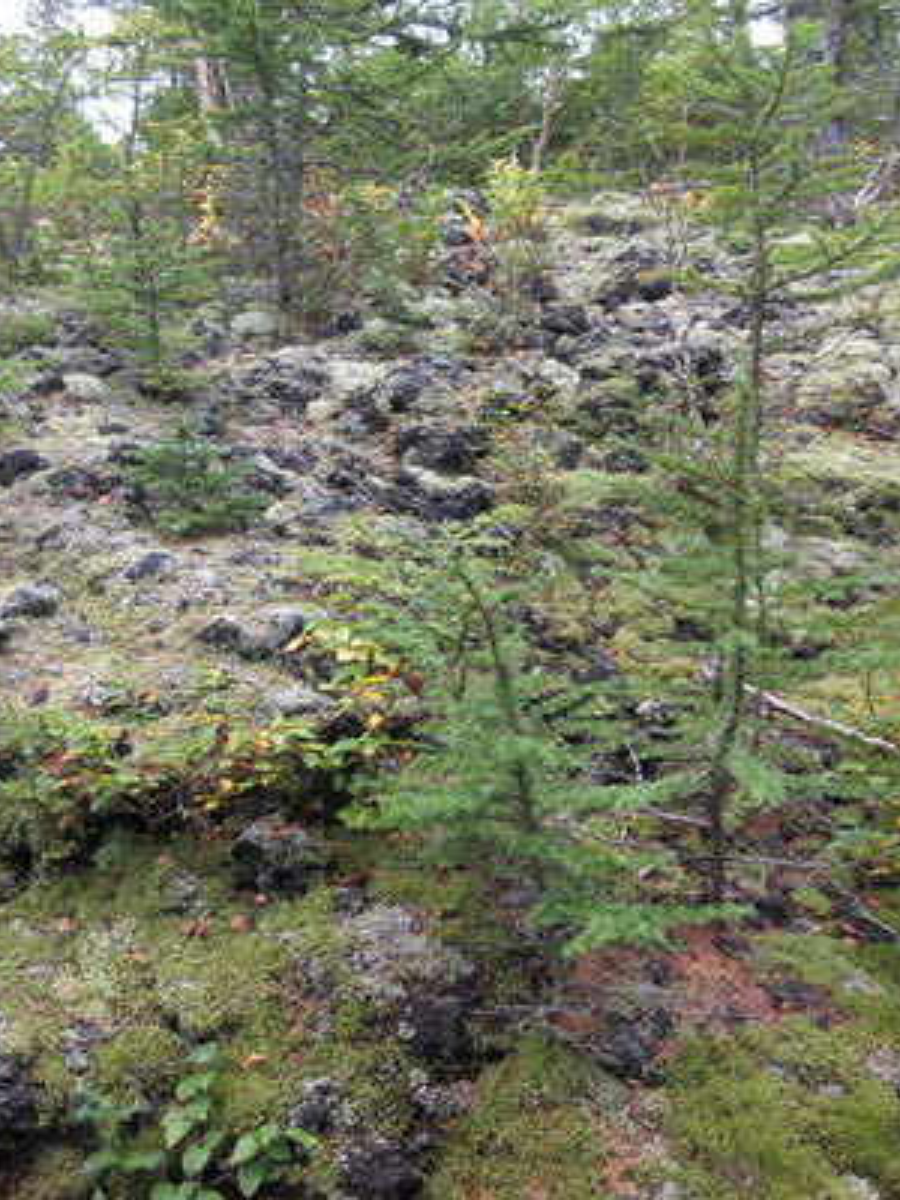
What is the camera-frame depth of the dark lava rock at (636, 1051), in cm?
295.1
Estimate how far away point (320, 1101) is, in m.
2.787
